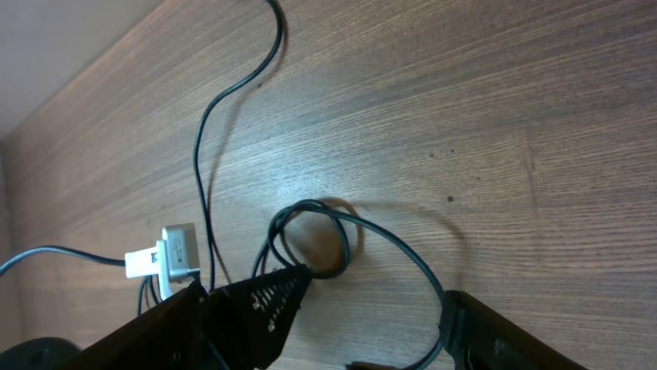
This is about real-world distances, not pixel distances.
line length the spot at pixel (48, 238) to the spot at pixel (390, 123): 77.5 centimeters
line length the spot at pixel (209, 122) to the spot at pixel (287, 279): 22.6 centimeters
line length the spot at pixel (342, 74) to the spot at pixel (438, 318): 22.5 centimeters
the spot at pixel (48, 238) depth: 69.2 centimeters
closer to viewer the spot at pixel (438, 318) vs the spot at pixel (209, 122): the spot at pixel (438, 318)
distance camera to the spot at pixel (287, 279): 28.1 centimeters
